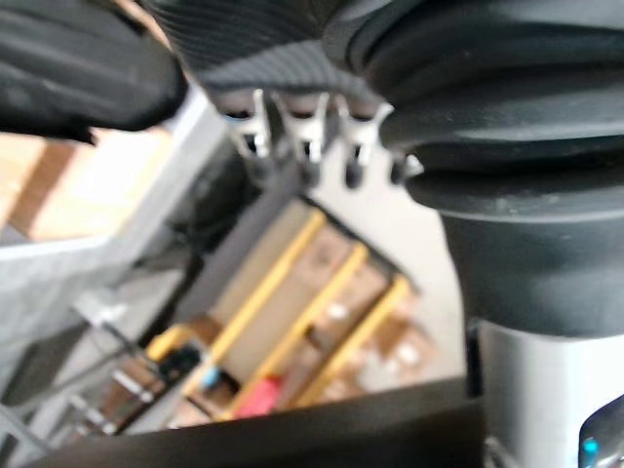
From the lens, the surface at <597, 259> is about 5.3 cm away.
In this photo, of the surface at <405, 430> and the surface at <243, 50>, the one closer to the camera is the surface at <243, 50>.
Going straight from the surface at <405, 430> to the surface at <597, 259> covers 10.7 cm.
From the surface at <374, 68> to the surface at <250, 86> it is 5.3 cm.
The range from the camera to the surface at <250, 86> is 10.0 cm.
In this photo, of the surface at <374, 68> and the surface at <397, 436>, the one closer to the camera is the surface at <374, 68>.
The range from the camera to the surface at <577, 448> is 6.4 cm.
